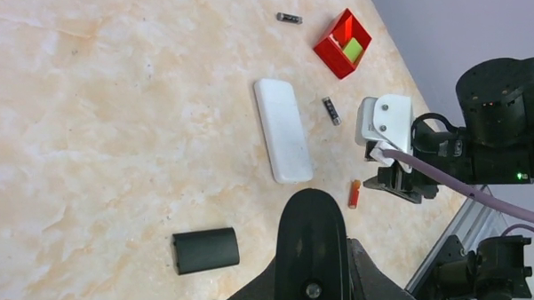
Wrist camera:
**Give your best guess for how wide the small black rectangular cover located at <204, 249> is. I need it in inches. Number only.**
1.5

**Before I go further, how long is the small black rectangular cover located at <204, 249> in inches? Number only.**
2.5

**Looking at the small red plastic tray located at <332, 51>, how wide is it in inches? Number only.**
2.7

**Depth estimate for the small black rectangular cover located at <204, 249>, please. I need it in inches. Number only.**
14.8

